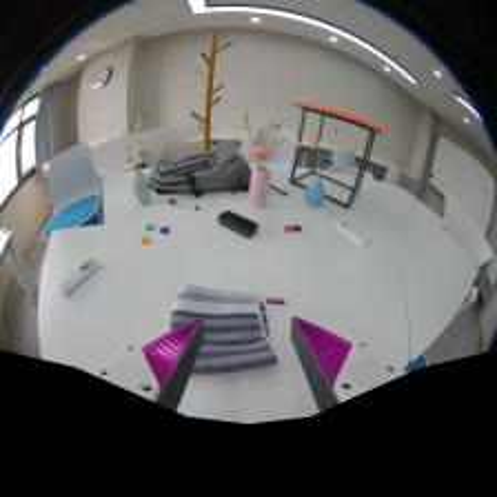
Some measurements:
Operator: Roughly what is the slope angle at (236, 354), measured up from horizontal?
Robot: ~25 degrees
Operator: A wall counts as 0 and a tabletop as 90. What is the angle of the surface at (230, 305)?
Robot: ~83 degrees
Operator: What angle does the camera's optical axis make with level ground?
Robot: ~41 degrees
